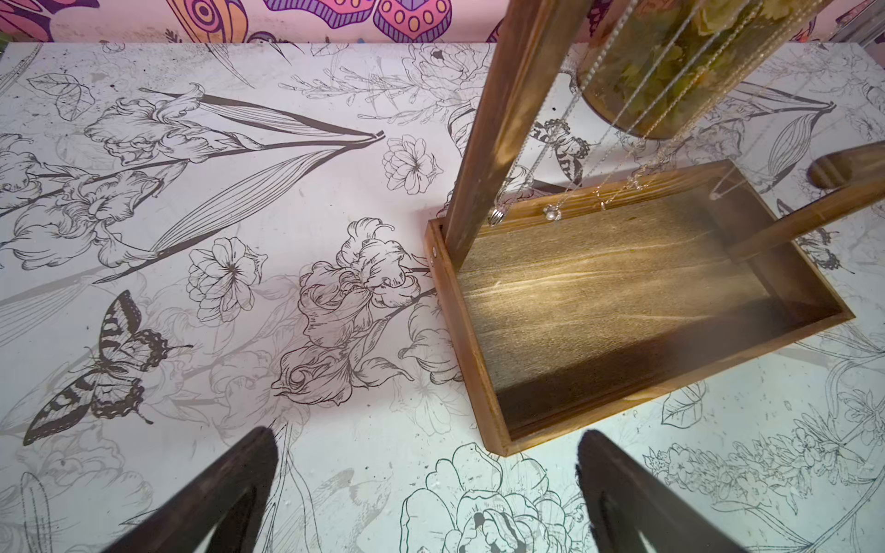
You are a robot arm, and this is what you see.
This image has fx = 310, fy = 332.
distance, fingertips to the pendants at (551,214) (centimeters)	21.4
